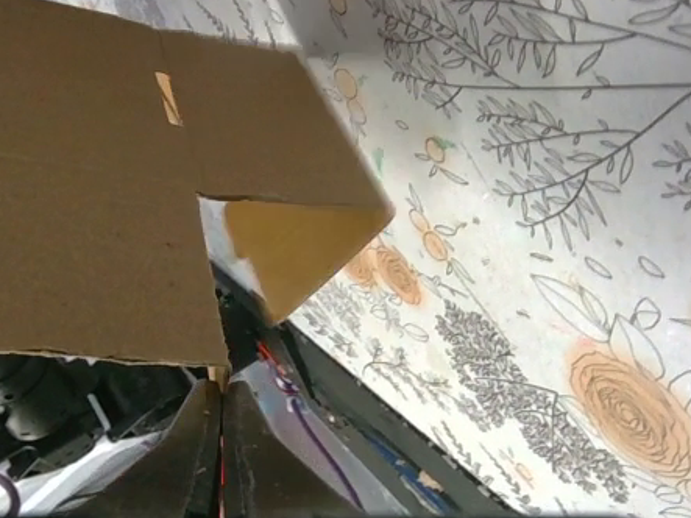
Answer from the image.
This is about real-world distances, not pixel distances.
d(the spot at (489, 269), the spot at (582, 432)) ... 58 millimetres.
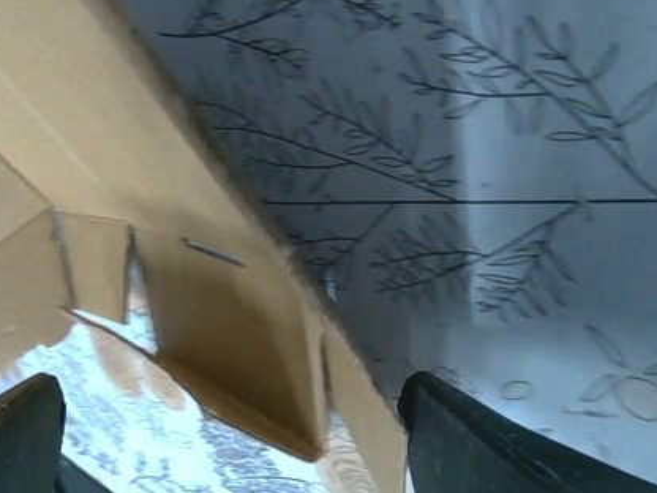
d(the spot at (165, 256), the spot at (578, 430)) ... 132 millimetres.
